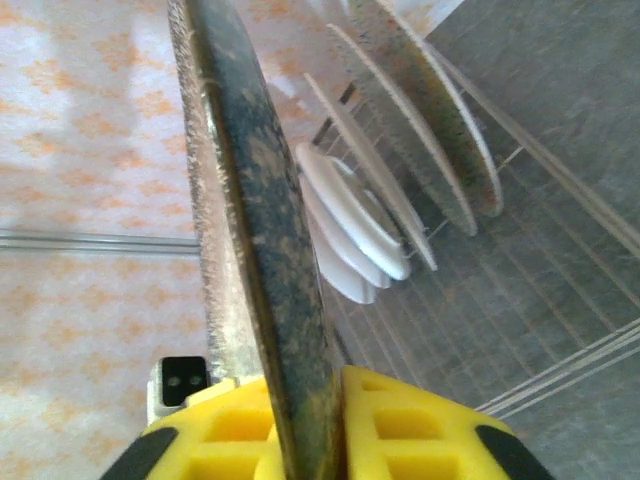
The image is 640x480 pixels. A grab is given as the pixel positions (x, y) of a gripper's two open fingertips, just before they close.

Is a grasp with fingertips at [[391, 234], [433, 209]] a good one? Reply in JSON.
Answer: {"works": false, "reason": "misses"}

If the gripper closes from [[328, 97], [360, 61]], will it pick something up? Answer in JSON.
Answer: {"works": false, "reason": "off_balance"}

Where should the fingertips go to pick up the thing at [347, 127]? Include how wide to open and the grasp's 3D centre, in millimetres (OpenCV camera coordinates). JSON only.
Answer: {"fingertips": [[350, 153], [382, 130]], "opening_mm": 39, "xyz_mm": [36, -80, 334]}

